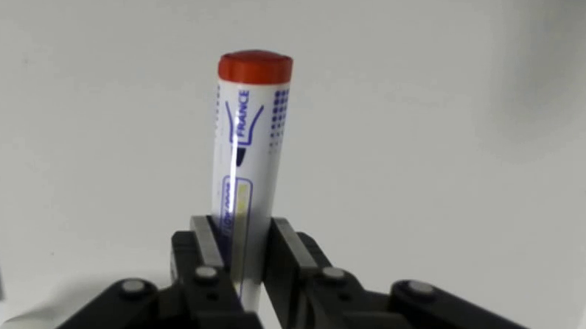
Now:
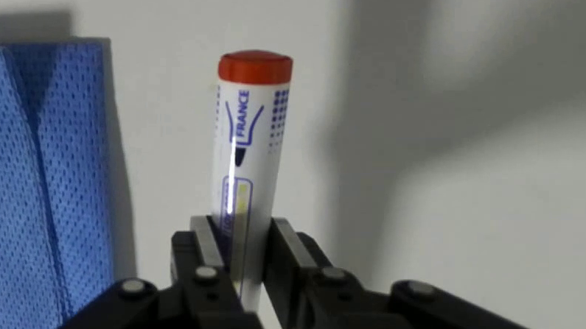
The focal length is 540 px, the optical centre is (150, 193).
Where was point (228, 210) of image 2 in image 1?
moved
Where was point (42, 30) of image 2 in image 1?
out of view
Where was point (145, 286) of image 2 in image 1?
on the gripper
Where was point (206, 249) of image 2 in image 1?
on the gripper
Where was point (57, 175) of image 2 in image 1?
out of view
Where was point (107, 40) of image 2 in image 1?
out of view
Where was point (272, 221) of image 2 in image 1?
on the gripper
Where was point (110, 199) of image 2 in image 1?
out of view
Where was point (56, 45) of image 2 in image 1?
out of view
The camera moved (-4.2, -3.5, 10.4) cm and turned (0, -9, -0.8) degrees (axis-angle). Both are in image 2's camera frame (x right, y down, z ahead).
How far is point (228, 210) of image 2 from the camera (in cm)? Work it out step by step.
In image 1: it moved, so can't triangulate
Depth ≈ 15.4 cm
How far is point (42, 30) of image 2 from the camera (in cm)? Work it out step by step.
In image 1: out of view, so can't triangulate
Depth ≈ 20.1 cm
